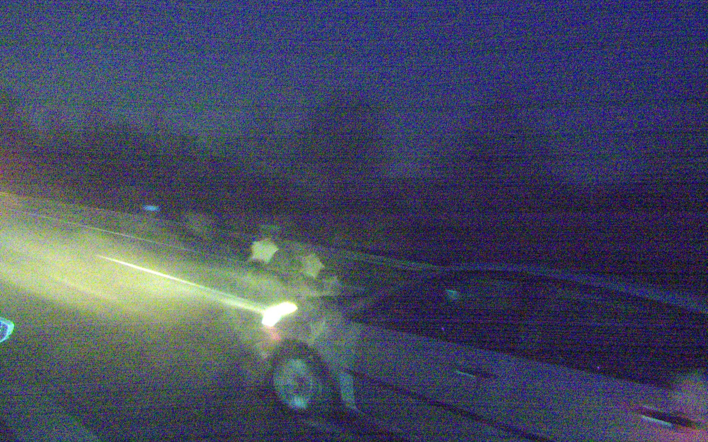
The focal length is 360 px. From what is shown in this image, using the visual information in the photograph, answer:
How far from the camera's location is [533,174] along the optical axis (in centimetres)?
1660

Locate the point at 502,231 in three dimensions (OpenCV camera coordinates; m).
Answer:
(6.83, 0.01, 16.91)

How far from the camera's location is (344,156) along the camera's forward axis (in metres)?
25.1

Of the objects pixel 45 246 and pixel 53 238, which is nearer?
pixel 45 246

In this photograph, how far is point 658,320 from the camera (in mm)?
1875

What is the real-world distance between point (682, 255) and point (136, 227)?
26.1 metres

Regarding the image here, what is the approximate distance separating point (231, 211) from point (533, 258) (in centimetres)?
1855

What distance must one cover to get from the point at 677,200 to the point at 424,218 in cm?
1077

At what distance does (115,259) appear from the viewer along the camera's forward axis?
932cm

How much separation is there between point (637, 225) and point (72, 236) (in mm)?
21857

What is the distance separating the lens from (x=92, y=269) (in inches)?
302

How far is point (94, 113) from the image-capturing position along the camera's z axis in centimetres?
3908

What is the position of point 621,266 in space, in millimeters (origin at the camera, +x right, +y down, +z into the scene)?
(11191, 1451, 15321)

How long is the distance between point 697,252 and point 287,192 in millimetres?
20772

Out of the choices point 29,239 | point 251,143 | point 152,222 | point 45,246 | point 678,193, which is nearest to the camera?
point 45,246

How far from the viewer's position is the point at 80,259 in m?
8.68

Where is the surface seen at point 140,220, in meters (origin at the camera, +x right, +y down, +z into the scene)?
(-13.03, -0.64, 22.04)

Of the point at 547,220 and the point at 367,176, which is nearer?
the point at 547,220

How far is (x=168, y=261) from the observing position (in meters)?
10.2

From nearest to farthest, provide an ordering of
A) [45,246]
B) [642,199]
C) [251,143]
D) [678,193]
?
[45,246] < [678,193] < [642,199] < [251,143]

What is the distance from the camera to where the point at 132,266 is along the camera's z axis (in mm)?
8752

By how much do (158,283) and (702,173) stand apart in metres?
16.7
